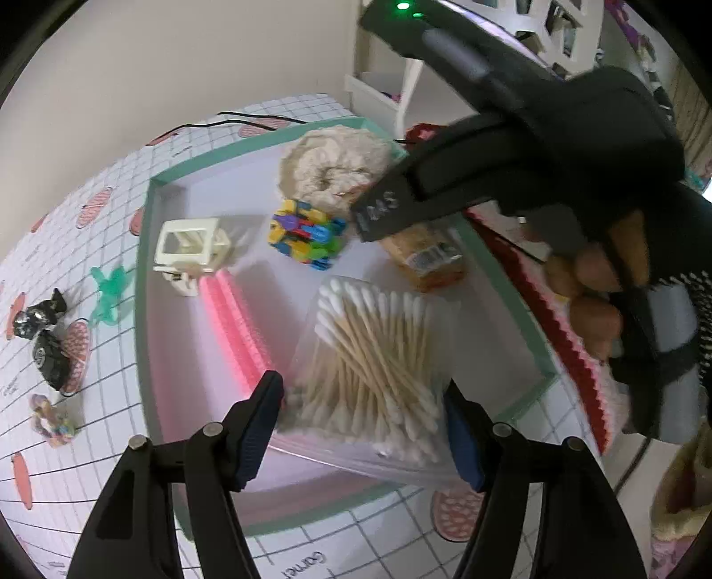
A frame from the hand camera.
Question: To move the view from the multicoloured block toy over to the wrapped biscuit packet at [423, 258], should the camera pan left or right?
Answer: right

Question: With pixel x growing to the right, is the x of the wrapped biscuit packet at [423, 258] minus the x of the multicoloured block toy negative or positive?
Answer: positive

